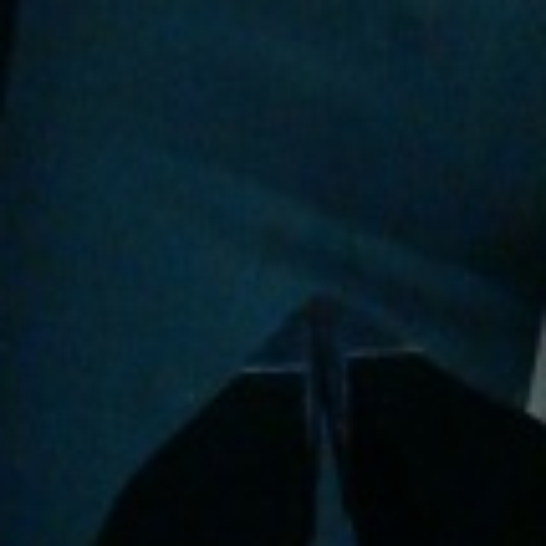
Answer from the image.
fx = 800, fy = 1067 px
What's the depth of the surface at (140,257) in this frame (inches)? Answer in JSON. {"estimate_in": 10.6}
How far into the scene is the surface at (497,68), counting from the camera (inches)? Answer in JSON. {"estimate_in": 9.2}
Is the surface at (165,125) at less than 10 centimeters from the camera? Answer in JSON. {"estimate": false}
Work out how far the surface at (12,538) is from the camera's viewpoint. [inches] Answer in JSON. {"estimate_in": 11.6}
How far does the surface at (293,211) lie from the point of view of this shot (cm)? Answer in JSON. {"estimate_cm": 25.4}
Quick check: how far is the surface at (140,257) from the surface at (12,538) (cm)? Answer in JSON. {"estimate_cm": 9.4}
